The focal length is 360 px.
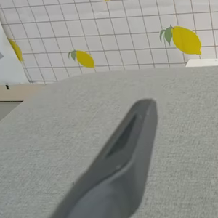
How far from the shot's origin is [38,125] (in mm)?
467

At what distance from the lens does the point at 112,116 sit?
42.6 centimetres

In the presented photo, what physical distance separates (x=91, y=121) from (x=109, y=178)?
351 millimetres

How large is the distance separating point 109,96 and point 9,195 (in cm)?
17.5

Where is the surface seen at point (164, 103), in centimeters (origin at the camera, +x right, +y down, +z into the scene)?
(6.3, -0.6, 41.5)

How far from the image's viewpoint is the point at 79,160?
1.212ft

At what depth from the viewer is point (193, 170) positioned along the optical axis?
0.305m

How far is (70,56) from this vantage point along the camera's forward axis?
3.996 feet

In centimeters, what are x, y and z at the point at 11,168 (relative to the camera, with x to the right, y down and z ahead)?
(-9.3, 5.8, 39.9)

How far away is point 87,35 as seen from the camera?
1143mm

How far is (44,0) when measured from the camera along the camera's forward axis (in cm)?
113.7

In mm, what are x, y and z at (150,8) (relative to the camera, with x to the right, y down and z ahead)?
(112, -288, 1006)

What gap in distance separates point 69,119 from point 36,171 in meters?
0.092

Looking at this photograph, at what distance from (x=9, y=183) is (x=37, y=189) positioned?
0.118 feet

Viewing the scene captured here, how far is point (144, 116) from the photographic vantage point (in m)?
0.101

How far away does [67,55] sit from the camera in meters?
1.223
